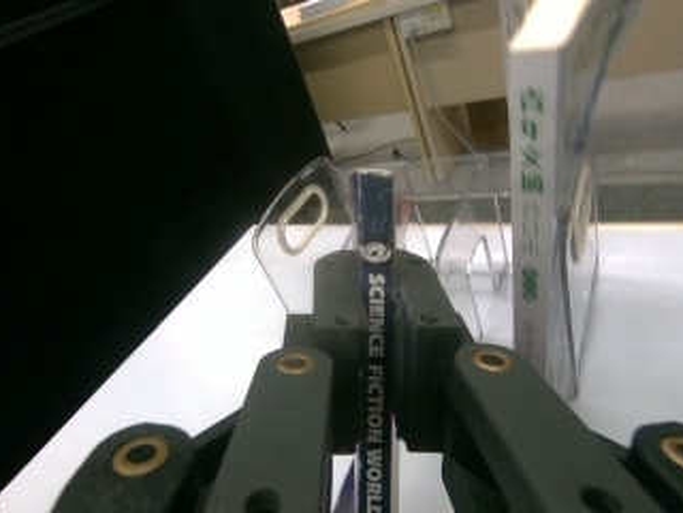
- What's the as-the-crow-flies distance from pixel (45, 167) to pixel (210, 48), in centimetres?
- 61.5cm.
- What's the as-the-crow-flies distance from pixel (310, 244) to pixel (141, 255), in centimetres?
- 113.7cm.
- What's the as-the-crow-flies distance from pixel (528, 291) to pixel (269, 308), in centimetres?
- 36.6cm.
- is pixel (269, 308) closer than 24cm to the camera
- No.
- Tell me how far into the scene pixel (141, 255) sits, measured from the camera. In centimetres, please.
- 142.4cm.
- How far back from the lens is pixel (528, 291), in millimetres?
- 224mm.
